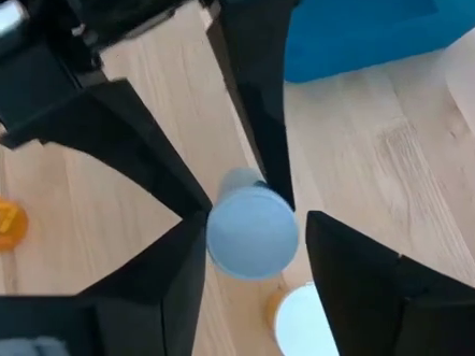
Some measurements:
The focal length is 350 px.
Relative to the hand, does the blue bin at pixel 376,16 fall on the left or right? right
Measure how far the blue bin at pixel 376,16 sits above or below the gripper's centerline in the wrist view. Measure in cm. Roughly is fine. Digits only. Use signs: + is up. 7
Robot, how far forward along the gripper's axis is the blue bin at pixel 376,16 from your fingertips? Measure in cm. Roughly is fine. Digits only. 25
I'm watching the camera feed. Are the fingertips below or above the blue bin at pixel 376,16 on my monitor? below
